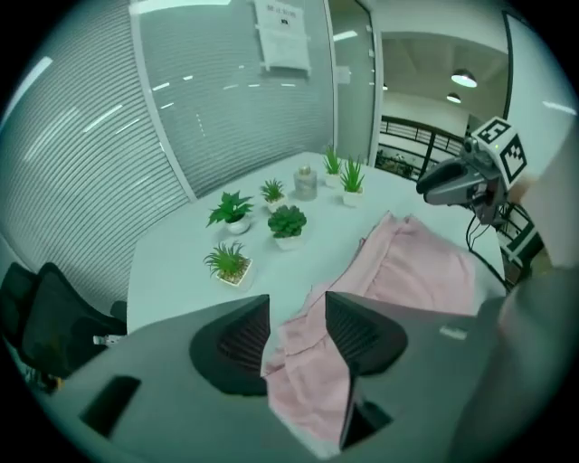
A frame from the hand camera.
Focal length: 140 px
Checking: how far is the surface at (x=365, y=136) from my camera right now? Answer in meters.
Around 1.44 m.

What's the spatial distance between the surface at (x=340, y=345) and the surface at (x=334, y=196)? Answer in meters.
It comes to 0.39 m.

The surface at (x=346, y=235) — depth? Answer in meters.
Estimated at 0.30 m.

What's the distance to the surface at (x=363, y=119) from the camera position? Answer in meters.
The surface at (x=363, y=119) sits about 1.27 m away.

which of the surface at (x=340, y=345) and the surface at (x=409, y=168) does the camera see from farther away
It's the surface at (x=409, y=168).

